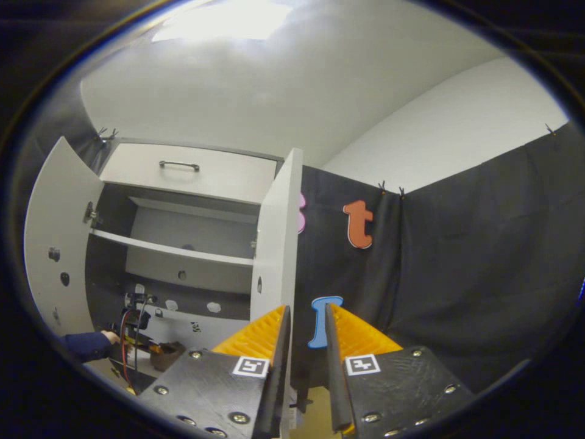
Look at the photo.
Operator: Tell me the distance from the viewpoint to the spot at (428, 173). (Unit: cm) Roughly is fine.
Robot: About 106 centimetres
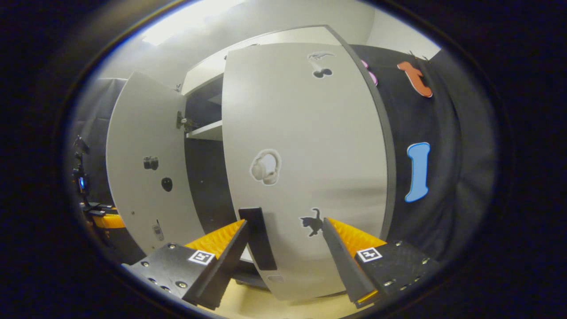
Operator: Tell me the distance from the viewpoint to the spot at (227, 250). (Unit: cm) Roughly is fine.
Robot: About 8 centimetres
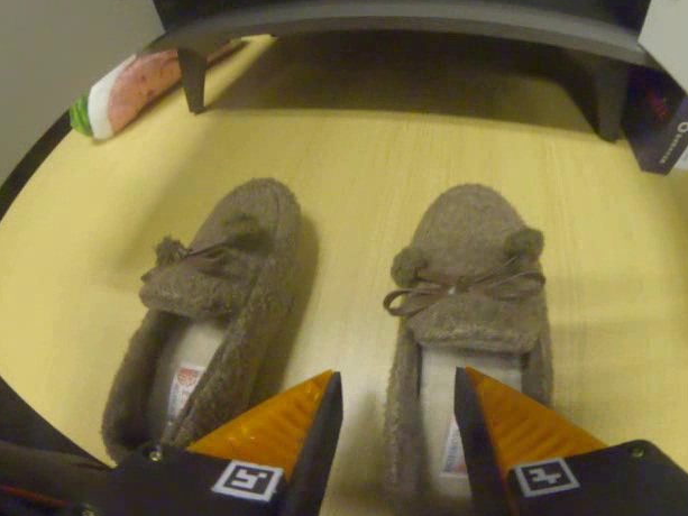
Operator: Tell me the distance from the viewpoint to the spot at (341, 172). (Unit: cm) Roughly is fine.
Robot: About 28 centimetres
